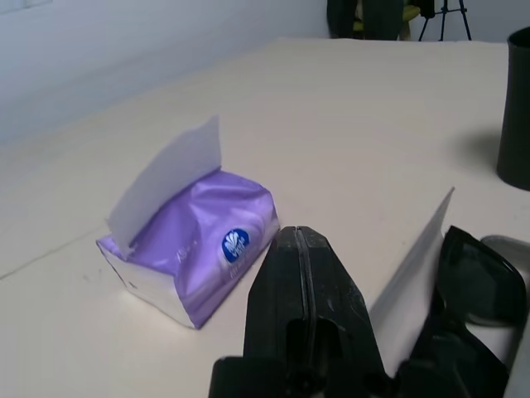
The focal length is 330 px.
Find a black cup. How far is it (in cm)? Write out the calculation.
Position in the image: (514, 152)
Edge pixels: (513, 33), (513, 186)
Span in the image = 186 - 33 = 153 px
Actual span ≈ 11.9 cm
Depth = focal length * actual span / span in the image = 330 * 11.9 / 153 = 25.7 cm
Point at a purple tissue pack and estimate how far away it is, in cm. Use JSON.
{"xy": [192, 224], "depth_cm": 23.9}
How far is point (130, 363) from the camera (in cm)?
22.3
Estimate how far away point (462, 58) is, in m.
0.55
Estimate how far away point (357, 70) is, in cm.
62.3
